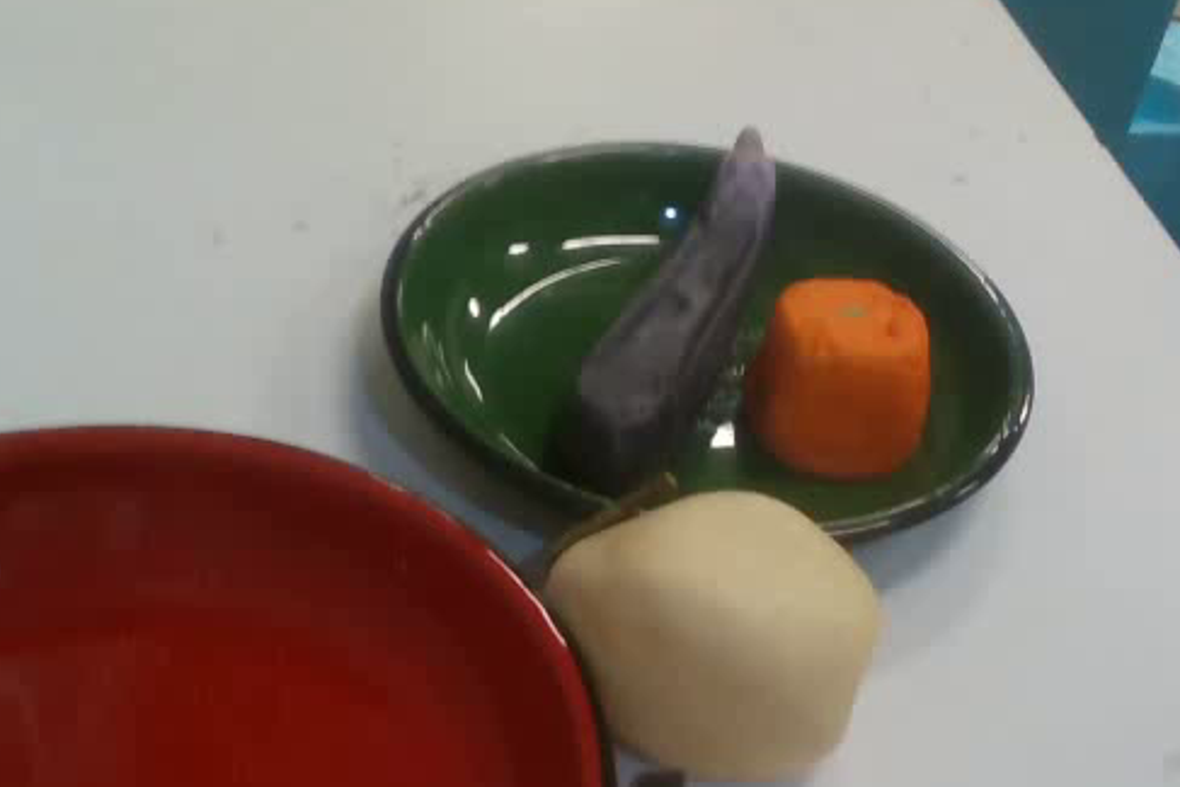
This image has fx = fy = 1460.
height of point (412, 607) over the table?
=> Point (412, 607) is 1.9 cm above the table.
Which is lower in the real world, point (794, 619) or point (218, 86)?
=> The one that's lower is point (218, 86).
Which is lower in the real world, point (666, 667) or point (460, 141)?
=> Of point (666, 667) and point (460, 141), point (460, 141) is lower.
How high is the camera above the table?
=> The camera is 32.6 cm above the table.
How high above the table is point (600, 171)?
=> Measured up from the table, point (600, 171) is at 2.7 cm.
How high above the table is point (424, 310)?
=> Measured up from the table, point (424, 310) is at 2.1 cm.
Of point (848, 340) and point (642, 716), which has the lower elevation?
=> Of point (848, 340) and point (642, 716), point (642, 716) is lower.
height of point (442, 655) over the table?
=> Measured up from the table, point (442, 655) is at 1.6 cm.
